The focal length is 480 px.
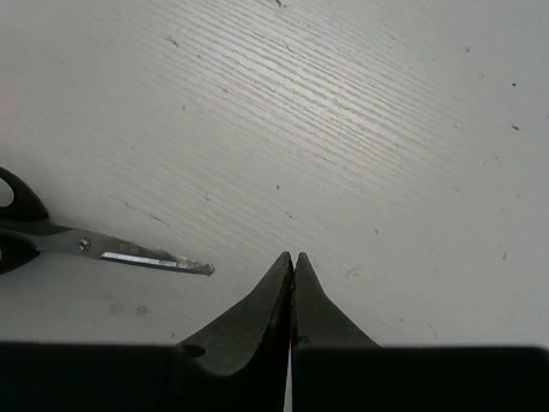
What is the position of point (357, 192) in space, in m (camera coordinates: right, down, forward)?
(0.047, -0.007, 0.267)

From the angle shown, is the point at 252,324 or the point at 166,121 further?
the point at 166,121

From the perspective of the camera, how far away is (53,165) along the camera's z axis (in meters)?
0.28

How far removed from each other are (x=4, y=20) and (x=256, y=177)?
0.535 feet

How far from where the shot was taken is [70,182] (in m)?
0.28

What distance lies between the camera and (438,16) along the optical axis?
0.26m

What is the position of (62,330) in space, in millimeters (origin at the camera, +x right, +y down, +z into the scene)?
(-119, 70, 278)

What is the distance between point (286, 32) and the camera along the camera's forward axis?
26.6cm

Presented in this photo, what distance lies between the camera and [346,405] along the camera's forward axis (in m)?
0.03

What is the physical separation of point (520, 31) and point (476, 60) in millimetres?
30

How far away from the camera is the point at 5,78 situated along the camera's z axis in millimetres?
275

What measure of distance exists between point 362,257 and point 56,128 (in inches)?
7.26

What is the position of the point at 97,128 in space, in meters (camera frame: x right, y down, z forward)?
(-0.098, -0.043, 0.273)

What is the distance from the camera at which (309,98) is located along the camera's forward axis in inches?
10.49

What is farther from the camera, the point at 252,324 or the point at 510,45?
the point at 510,45

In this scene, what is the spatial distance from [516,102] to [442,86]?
4.4cm

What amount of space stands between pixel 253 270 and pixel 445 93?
14.7cm

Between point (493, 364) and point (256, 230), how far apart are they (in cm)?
24.0

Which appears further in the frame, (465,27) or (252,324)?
(465,27)

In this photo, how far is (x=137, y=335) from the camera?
0.905ft

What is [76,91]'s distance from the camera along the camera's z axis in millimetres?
273
